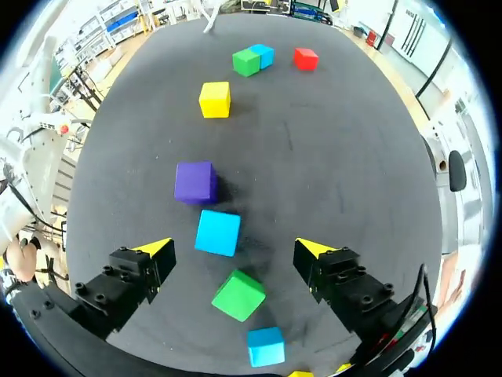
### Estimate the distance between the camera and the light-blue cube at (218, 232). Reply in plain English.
The range from the camera to the light-blue cube at (218, 232) is 0.116 m.

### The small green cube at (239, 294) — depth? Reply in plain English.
Along the camera's viewing axis, the small green cube at (239, 294) is 0.101 m out.

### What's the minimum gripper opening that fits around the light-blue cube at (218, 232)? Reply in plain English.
To fit around the light-blue cube at (218, 232), the fingers should spread 0.031 m.

